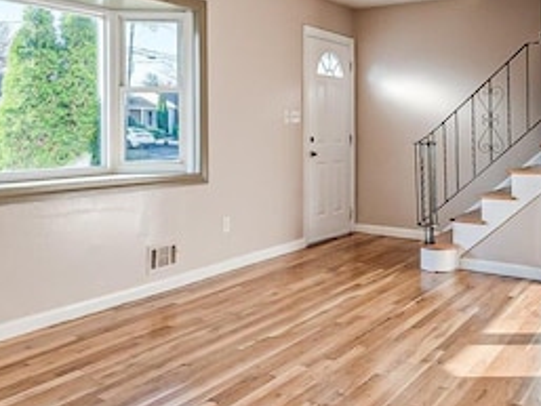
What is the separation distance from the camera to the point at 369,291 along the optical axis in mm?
4535

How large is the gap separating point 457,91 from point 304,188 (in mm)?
1832

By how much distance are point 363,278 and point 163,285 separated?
1.55 meters

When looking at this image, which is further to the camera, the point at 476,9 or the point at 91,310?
the point at 476,9

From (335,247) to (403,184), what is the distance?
1081 mm

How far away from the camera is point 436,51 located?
6.08 m

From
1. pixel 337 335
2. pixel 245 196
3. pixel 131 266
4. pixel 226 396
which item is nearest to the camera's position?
pixel 226 396

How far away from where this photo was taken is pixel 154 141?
15.6 feet

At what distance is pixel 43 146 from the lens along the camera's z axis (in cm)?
415

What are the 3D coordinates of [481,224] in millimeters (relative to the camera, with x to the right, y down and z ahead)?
(1750, 148, 5124)

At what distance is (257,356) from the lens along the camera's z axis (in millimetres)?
3288

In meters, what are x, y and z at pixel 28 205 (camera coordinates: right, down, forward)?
(-1.41, -0.01, 3.59)

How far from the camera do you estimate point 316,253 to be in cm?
578

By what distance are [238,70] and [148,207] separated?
1.45 meters

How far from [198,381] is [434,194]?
3907 millimetres

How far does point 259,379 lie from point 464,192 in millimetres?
3884

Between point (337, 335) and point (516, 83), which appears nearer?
point (337, 335)

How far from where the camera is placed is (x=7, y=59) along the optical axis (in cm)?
392

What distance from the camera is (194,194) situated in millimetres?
4701

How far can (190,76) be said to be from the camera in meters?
4.65

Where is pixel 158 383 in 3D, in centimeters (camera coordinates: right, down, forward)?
(-52, 82, 296)

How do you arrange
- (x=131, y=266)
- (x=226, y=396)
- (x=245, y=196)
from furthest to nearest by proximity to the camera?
(x=245, y=196)
(x=131, y=266)
(x=226, y=396)

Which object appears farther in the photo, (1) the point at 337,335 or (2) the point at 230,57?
(2) the point at 230,57
